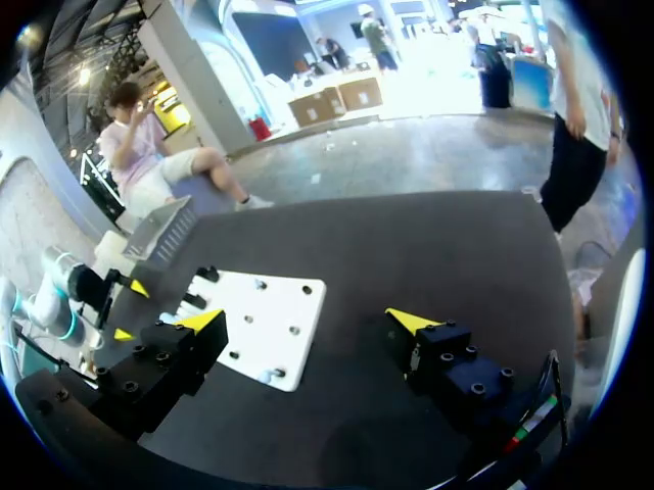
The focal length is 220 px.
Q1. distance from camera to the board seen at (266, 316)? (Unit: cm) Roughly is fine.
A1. 29

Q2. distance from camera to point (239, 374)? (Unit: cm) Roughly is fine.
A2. 25

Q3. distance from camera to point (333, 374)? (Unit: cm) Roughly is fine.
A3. 21

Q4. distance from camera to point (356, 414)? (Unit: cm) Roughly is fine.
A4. 17

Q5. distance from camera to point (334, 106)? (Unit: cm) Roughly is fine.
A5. 264

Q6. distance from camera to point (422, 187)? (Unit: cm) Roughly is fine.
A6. 135

